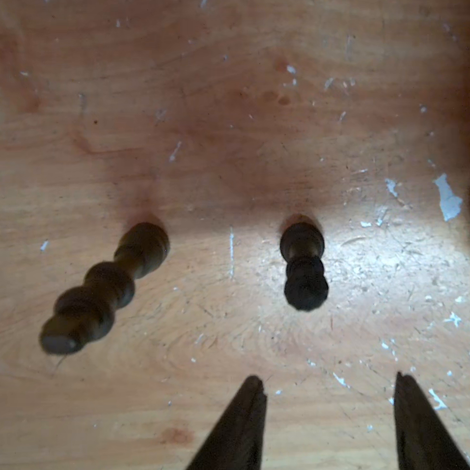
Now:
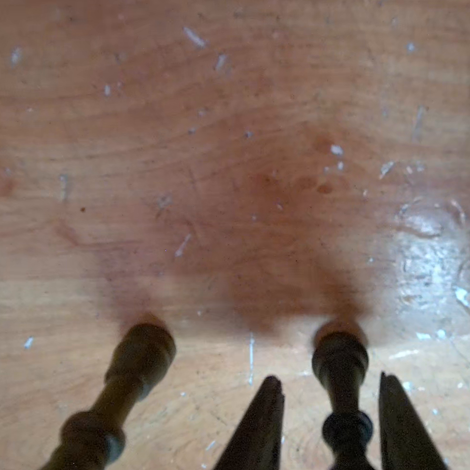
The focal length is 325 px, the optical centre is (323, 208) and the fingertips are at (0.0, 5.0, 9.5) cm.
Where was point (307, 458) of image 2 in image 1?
[280, 346]
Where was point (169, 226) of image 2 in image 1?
[165, 135]
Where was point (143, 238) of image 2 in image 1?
[143, 146]
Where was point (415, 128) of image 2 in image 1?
[347, 52]
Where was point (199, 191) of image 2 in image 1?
[188, 105]
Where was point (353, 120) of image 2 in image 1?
[302, 46]
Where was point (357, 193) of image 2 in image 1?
[308, 104]
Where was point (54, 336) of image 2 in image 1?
[67, 238]
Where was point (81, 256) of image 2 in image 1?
[93, 163]
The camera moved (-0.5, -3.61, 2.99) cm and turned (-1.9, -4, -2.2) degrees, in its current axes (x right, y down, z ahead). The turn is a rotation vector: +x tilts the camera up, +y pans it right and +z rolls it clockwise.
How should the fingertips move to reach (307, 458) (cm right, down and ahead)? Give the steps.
Same point in image 1: (280, 346)
Lens distortion: small
Corrected for the turn = (280, 346) rotated by (1.9, 4, 2.2) degrees = (298, 331)
Shift in y = 331 − 458 = -127 px
Pixels from centre = 331 − 208 = 123 px
Depth = (focal length × move down − pixels from centre × move ahead) / shift = (325 × (-3.61) − 123 × 2.99) / (-127) = (-1173.25 − 367.77) / (-127) = -1541.02 / (-127) = 12.1 cm
Right of the camera ≈ -0.6 cm
Down from the camera ≈ 8.8 cm
Offset = (right, down, depth) − fingertips = (-0.6, 8.8, 12.1) − (0.0, 5.0, 9.5) = (-0.6, 3.8, 2.6) cm
If I closed now, would that point be between the fingertips? no
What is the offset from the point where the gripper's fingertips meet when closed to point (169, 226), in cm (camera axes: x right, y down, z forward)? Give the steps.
Same point in image 1: (165, 135)
Lens distortion: small
Corrected for the turn = (165, 135) rotated by (1.9, 4, 2.2) degrees = (194, 121)
Shift in y = 121 − 226 = -105 px
Pixels from centre = 121 − 208 = -87 px
Depth = (focal length × move down − pixels from centre × move ahead) / shift = (325 × (-3.61) − (-87) × 2.99) / (-105) = (-1173.25 − (-260.13)) / (-105) = -913.12 / (-105) = 8.7 cm
Right of the camera = (x − centre x) × depth / focal length = (169 − 323) × 8.7 / 325 = -4.1 cm
Down from the camera = (y − centre y) × depth / focal length = (226 − 208) × 8.7 / 325 = 0.5 cm
Offset = (right, down, depth) − fingertips = (-4.1, 0.5, 8.7) − (0.0, 5.0, 9.5) = (-4.1, -4.5, -0.8) cm
If I closed now, would that point be between the fingertips? no
